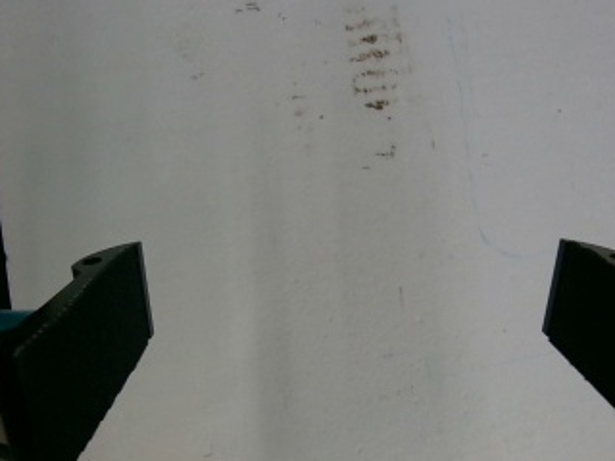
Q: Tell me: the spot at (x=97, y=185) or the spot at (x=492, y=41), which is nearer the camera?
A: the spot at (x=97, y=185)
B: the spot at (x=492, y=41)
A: A
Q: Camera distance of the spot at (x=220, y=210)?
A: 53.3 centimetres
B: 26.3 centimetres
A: B
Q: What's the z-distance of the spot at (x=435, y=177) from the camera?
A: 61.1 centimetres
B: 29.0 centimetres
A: B
